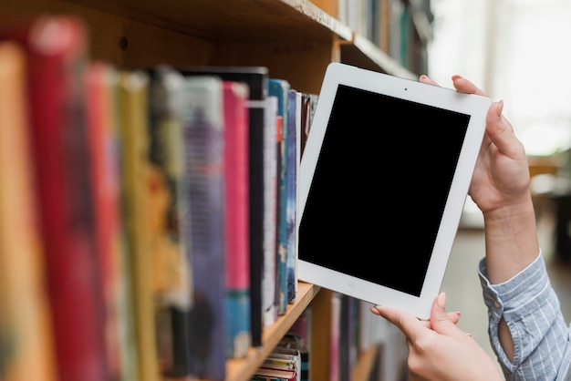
Report the depth value at the book @ 168,224. 61.0 centimeters.
Please tell me the depth of the spot at pixel 24,166 as seen from the camera. 52.6 centimeters.
depth of the spot at pixel 443,118 relative to the red book @ 236,215, how much more 27.0 centimeters.
quick q: the tablet @ 385,185 farther from cam than the spot at pixel 325,299? Yes or no? No.
In this picture, how far from the camera is the shirt cuff? 105.1 centimeters.
